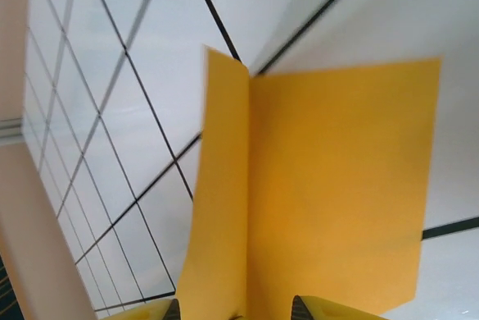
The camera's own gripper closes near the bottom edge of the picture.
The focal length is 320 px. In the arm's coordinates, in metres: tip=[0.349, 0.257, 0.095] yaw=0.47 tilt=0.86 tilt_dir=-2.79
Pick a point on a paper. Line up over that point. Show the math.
Paper: pixel (336, 175)
Where the gripper would land: (375, 224)
Error right in the image ≈ -0.021 m
Error up in the image ≈ 0.018 m
Image right, in the arm's axes = (cos(yaw), sin(yaw)) = (cos(0.47), sin(0.47)) = (0.892, 0.453)
Image up, in the arm's axes = (-sin(yaw), cos(yaw)) = (-0.453, 0.892)
Move = error right × image right + error up × image up = -0.021 × (0.892, 0.453) + 0.018 × (-0.453, 0.892) = (-0.027, 0.007) m
New position = tip + move = (0.349, 0.257) + (-0.027, 0.007) = (0.322, 0.264) m
Distance to move = √((-0.027)² + 0.007²) = 0.028 m
Lined up before moving (within 0.02 m)? 0.028 ≥ 0.02, so no
